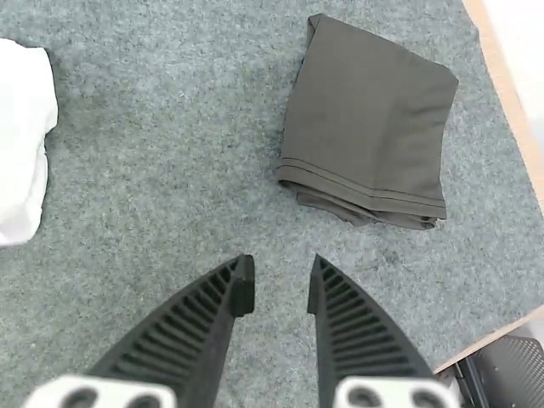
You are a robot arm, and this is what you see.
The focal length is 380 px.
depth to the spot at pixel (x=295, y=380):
294 millimetres
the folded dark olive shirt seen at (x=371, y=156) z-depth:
326 millimetres
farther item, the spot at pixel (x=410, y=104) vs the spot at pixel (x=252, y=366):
The spot at pixel (x=410, y=104)
